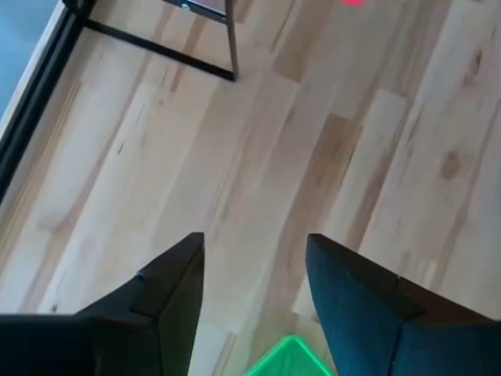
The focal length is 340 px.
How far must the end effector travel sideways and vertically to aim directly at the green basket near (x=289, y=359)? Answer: Right by 5.4 cm, down by 24.9 cm.
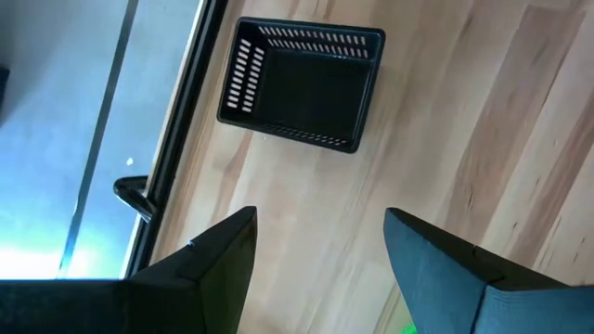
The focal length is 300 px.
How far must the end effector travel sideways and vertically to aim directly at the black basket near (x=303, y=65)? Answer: Left by 0.6 cm, up by 5.0 cm.
